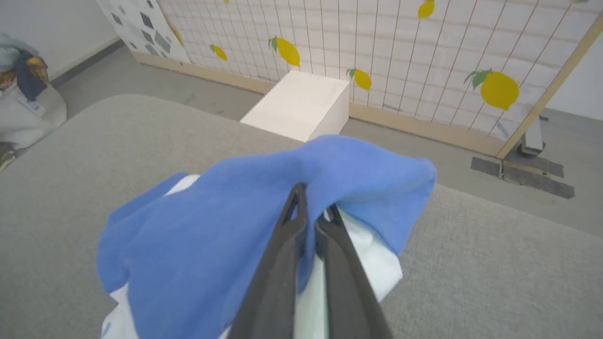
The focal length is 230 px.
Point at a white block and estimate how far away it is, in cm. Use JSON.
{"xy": [302, 111], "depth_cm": 66.3}
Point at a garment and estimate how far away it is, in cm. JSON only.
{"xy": [185, 238], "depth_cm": 15.0}
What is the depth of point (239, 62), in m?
0.919
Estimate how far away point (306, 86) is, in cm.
73.7
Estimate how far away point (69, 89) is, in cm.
135.4
